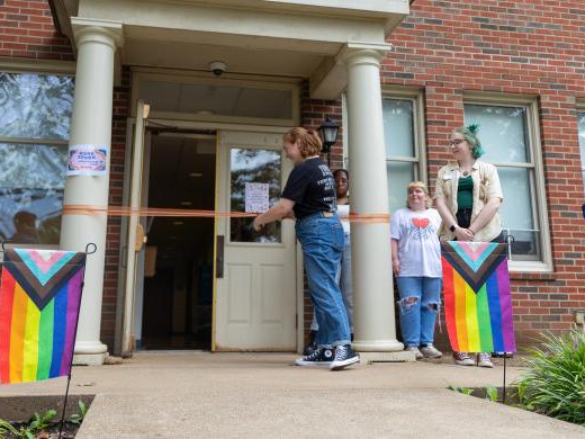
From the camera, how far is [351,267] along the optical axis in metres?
5.16

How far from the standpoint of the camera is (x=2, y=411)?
116 inches

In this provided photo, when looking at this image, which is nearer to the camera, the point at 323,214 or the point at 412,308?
the point at 323,214

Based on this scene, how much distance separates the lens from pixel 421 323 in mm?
5443

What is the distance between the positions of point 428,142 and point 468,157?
1481mm

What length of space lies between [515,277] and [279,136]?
2.88 metres

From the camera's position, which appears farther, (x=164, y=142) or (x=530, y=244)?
(x=164, y=142)

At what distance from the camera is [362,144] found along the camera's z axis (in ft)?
17.0

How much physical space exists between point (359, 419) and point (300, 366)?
6.26 feet

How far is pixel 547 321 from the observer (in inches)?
254

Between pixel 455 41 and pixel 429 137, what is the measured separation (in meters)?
1.21

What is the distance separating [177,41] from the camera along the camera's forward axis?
17.2 feet

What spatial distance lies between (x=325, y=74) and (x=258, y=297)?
229 cm

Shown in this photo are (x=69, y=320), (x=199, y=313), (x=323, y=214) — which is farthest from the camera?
(x=199, y=313)

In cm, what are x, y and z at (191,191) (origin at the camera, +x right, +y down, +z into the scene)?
(-208, -57, 1290)

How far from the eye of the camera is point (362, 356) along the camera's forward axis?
4791 millimetres

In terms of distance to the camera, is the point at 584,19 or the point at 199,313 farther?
the point at 199,313

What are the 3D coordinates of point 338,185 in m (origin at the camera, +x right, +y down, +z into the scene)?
(0.44, -0.33, 5.93)

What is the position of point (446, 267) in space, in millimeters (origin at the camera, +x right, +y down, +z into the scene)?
(864, 269, 3475)

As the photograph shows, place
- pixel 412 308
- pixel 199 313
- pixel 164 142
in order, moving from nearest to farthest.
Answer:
pixel 412 308 < pixel 164 142 < pixel 199 313

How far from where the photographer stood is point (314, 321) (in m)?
5.85

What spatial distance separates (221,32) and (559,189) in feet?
13.3

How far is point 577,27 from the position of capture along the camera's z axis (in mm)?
7196
